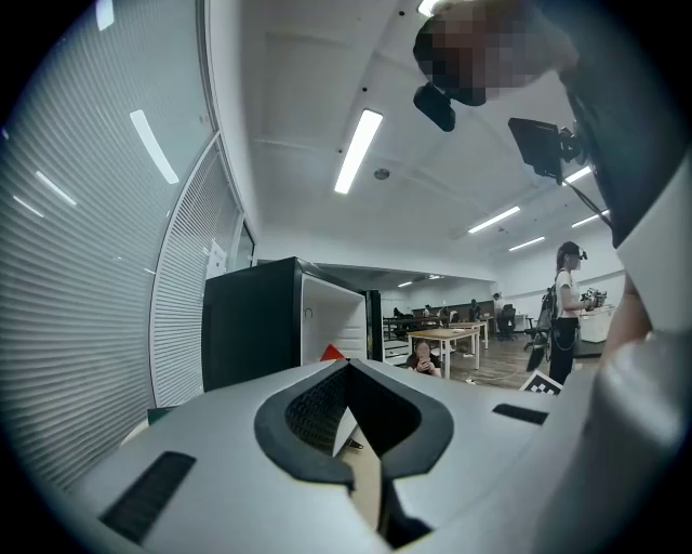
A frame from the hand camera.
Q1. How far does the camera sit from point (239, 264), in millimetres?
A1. about 1982 millimetres

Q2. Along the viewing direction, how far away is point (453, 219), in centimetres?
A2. about 350.9 centimetres

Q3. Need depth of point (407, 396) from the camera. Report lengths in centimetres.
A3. about 6.2 centimetres

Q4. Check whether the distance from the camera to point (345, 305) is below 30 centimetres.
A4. no

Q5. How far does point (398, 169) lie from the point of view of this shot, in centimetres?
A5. about 241.3 centimetres

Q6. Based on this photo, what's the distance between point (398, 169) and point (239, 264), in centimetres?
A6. about 291.3 centimetres

